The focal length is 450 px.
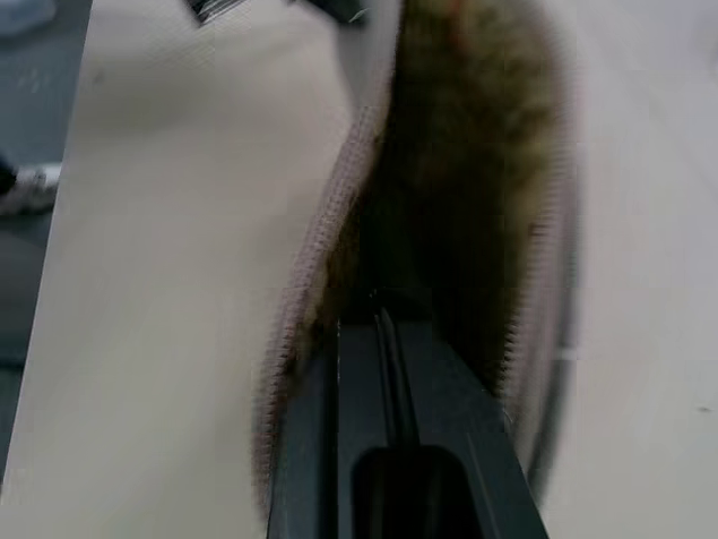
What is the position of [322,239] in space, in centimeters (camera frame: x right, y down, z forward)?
(-0.7, -0.6, 9.2)

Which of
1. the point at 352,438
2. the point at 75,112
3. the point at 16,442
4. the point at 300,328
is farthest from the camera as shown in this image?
the point at 75,112

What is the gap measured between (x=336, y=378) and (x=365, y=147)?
0.057 meters

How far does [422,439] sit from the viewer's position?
59 mm

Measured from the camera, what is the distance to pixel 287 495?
0.056 m

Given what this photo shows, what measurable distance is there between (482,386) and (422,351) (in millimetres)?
10

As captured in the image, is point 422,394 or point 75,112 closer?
point 422,394

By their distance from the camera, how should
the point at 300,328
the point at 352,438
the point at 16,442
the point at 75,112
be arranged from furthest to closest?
the point at 75,112 > the point at 16,442 > the point at 300,328 > the point at 352,438

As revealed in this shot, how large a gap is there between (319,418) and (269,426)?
0.081 ft

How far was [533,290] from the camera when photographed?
0.260 ft

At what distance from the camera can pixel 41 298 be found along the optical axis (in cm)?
19.9

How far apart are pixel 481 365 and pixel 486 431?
0.062 ft

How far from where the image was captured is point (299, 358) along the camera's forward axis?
3.04 inches

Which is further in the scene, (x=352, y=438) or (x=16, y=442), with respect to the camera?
(x=16, y=442)

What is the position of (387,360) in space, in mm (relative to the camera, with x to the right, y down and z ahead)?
(4, 14, 70)

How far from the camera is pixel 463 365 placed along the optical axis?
2.76 inches

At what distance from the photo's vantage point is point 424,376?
67 mm

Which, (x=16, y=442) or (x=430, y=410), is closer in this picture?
(x=430, y=410)

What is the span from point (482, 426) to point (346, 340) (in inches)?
0.94

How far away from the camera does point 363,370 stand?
0.222ft

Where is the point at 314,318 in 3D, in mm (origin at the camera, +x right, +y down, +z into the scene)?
(-8, 9, 82)

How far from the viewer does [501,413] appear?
6.4 centimetres
